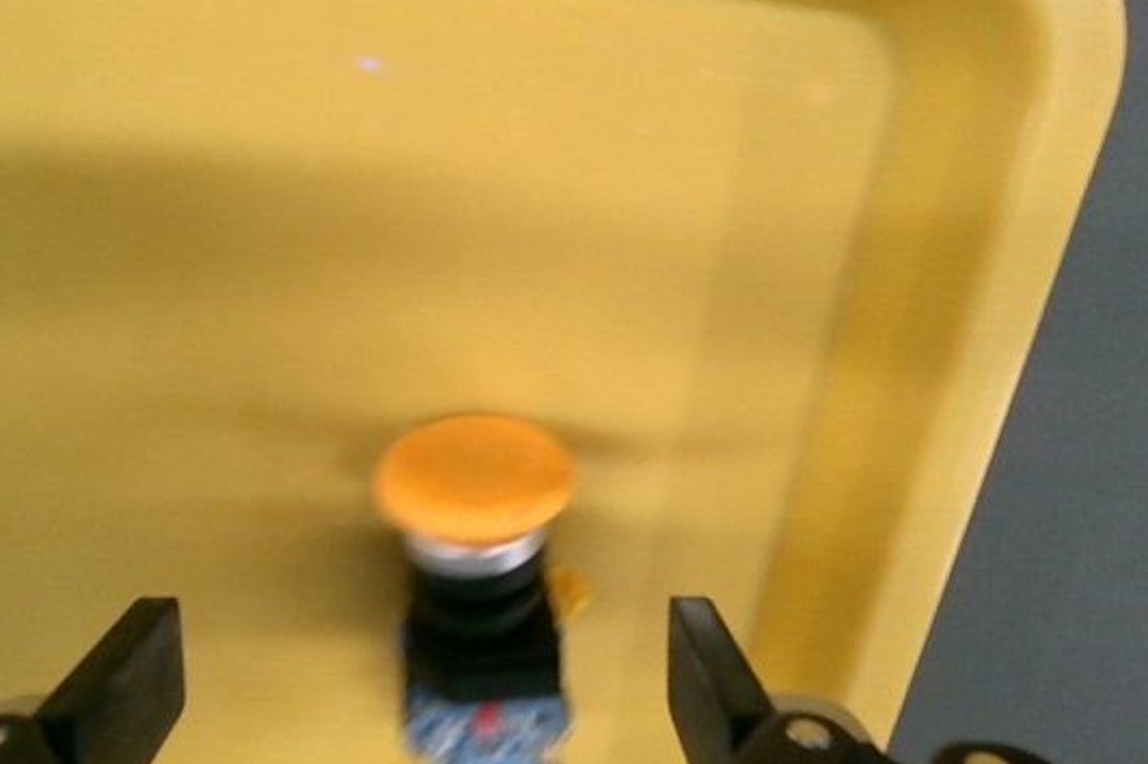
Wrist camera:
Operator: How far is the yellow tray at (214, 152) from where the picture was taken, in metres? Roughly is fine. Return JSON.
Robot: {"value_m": 0.16}
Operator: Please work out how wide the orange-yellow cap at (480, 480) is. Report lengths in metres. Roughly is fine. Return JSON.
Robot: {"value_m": 0.04}
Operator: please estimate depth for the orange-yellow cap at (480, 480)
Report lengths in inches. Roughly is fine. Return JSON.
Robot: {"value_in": 6}
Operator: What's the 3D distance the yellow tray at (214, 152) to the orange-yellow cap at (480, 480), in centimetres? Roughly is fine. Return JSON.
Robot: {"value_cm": 8}
